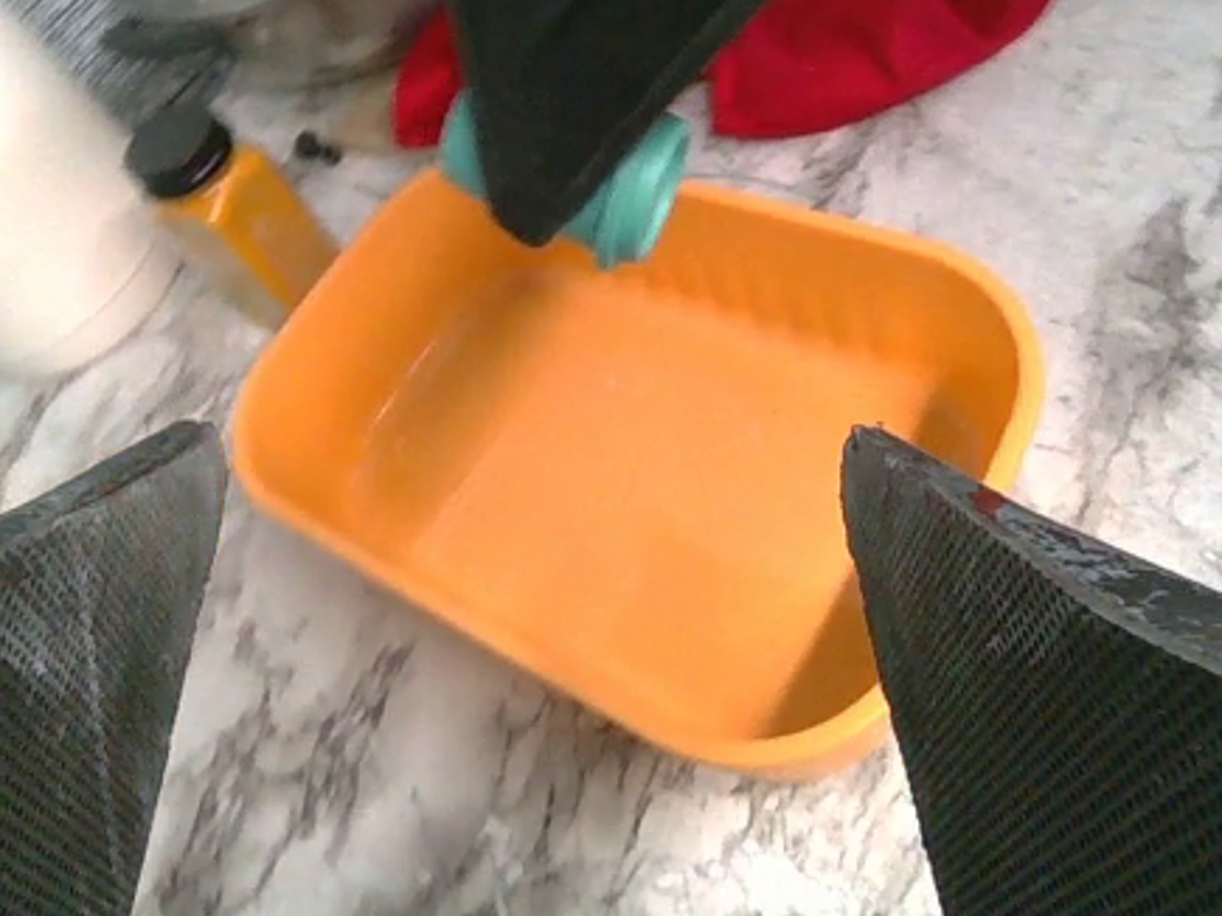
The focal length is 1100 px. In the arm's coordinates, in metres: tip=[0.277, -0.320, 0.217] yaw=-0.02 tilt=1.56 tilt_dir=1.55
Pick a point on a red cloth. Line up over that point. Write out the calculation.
Red cloth: at (897, 4)
Going straight down, the gripper lands at: (728, 762)
Error right in the image ≈ 0.093 m
Error up in the image ≈ 0.276 m
Image right, in the arm's axes = (cos(yaw), sin(yaw)) = (cos(-0.02), sin(-0.02)) = (1.000, -0.020)
Image up, in the arm's axes = (-sin(yaw), cos(yaw)) = (0.020, 1.000)
Move = error right * image right + error up * image up = 0.093 * (1.000, -0.020) + 0.276 * (0.020, 1.000) = (0.099, 0.274) m
Target = tip + move = (0.277, -0.320) + (0.099, 0.274) = (0.376, -0.046) m
Distance to move = sqrt(0.099^2 + 0.274^2) = 0.291 m
Lined up before moving (within 0.02 m)? 0.291 >= 0.02, so no
